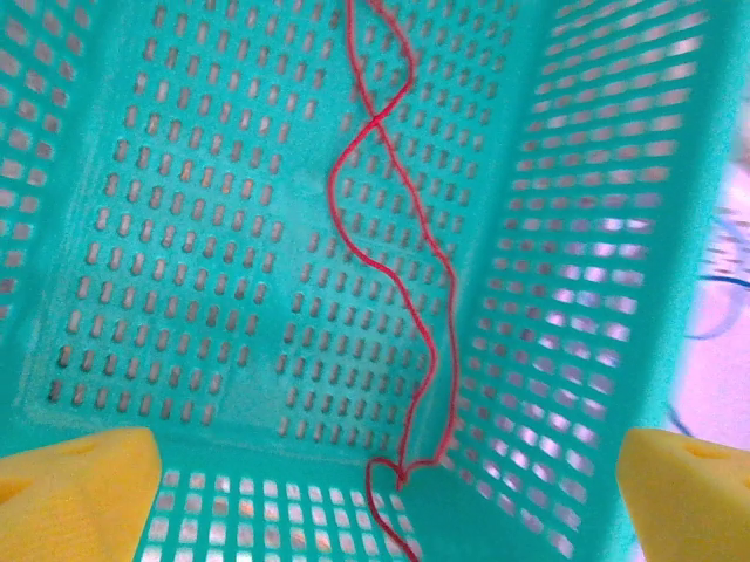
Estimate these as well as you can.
Say whether the teal basket at (185,297) is left of the gripper.
1) No
2) Yes
2
Still short of the teal basket at (185,297) after the jaws advance 0.05 m straight ahead?
1) Yes
2) No
1
